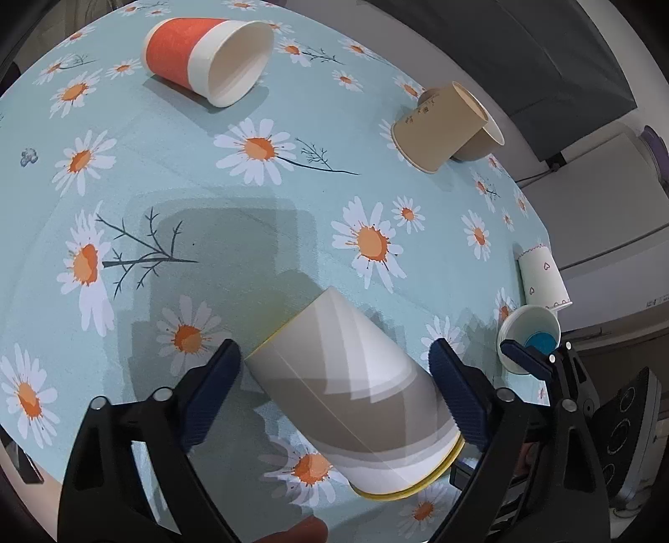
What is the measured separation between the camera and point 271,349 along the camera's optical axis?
9.5cm

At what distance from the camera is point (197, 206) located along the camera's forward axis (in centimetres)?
13.0

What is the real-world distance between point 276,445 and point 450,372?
0.099 meters

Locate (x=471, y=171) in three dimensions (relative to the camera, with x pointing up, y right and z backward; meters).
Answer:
(0.141, 0.191, -0.303)

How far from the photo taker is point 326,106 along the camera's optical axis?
20.1cm

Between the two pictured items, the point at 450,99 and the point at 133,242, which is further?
the point at 450,99

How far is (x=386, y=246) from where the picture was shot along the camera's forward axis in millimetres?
187

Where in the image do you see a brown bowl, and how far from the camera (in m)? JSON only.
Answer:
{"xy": [480, 141], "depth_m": 0.232}

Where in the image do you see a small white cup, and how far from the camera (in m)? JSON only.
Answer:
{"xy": [529, 334], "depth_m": 0.224}

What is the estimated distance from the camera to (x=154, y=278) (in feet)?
0.361

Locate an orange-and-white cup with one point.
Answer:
(205, 58)

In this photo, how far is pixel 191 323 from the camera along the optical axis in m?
0.115

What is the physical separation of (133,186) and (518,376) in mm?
420

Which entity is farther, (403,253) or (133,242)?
(403,253)

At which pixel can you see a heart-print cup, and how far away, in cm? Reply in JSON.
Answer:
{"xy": [543, 280], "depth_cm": 25.2}

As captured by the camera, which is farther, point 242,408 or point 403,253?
point 403,253

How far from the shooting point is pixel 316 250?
0.159 m

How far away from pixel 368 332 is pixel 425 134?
0.657ft

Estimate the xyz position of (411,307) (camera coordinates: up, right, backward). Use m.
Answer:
(-0.026, 0.057, -0.183)

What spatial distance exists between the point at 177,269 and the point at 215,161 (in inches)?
2.88

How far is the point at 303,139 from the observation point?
6.99 inches

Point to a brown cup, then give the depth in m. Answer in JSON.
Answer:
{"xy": [435, 129], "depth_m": 0.199}
